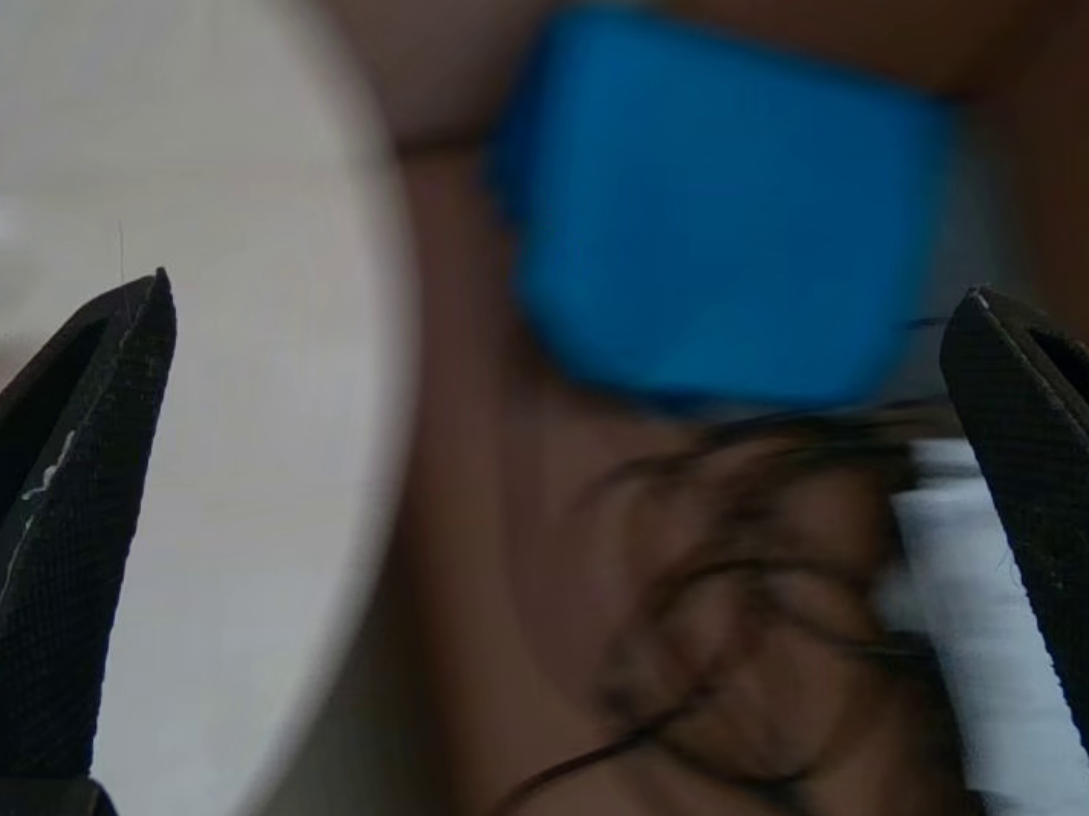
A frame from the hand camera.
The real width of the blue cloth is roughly 0.32 m.
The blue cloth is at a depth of 0.66 m.
